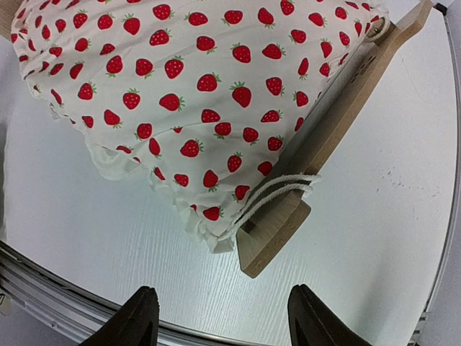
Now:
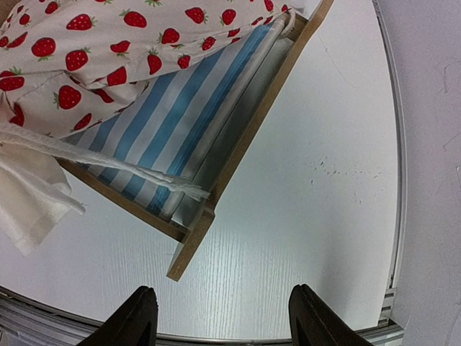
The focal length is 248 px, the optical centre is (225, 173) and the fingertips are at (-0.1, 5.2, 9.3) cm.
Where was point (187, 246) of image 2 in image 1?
[276, 238]
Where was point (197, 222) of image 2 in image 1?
[288, 213]
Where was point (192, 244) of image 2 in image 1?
[282, 237]
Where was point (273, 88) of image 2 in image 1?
[367, 86]
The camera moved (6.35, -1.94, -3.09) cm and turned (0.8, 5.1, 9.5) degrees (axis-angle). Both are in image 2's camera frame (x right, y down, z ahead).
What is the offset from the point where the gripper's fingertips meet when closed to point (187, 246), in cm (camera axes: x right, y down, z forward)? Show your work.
Match in image 1: (276, 238)
Lens distortion: small
Without the rotation = (276, 238) rotated by (-0.8, -5.1, -9.5) degrees = (264, 233)
Parallax in x = 264 - 187 = 77 px
Pixels from centre = 264 - 225 = 39 px
Depth = (focal length * move right - pixels from centre * move ahead) / parallax = (248 * 6.35 - 39 * (-3.09)) / 77 = (1574.8 - (-120.51)) / 77 = 1695.31 / 77 = 22.0 cm
Right of the camera ≈ -3.5 cm
Down from the camera ≈ 6.7 cm
Offset = (right, down, depth) - fingertips = (-3.5, 6.7, 22.0) - (-0.1, 5.2, 9.3) = (-3.4, 1.5, 12.7) cm
Is that point where the fingertips would close? no
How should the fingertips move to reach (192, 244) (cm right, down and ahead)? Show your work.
Match in image 1: (282, 237)
Lens distortion: small
Without the rotation = (282, 237) rotated by (-0.8, -5.1, -9.5) degrees = (269, 231)
Parallax in x = 269 - 192 = 77 px
Pixels from centre = 269 - 225 = 44 px
Depth = (focal length * move right - pixels from centre * move ahead) / parallax = (248 * 6.35 - 44 * (-3.09)) / 77 = (1574.8 - (-135.96)) / 77 = 1710.76 / 77 = 22.2 cm
Right of the camera ≈ -3.0 cm
Down from the camera ≈ 6.6 cm
Offset = (right, down, depth) - fingertips = (-3.0, 6.6, 22.2) - (-0.1, 5.2, 9.3) = (-2.9, 1.4, 12.9) cm
Is that point where the fingertips would close? no
